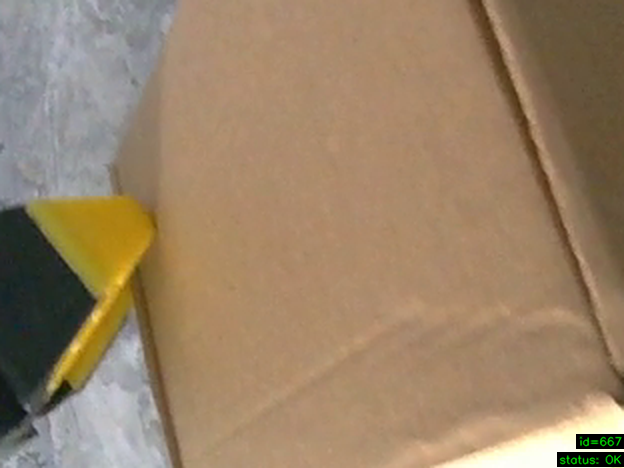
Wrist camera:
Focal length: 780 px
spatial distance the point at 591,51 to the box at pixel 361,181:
4.8cm
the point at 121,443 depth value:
50.0cm
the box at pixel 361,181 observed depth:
14.5cm
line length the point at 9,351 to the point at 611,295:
18.2cm
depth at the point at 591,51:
11.4cm
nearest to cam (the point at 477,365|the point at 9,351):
the point at 477,365
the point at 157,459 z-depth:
43.2cm
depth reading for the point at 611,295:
9.7cm
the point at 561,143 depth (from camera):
10.3cm
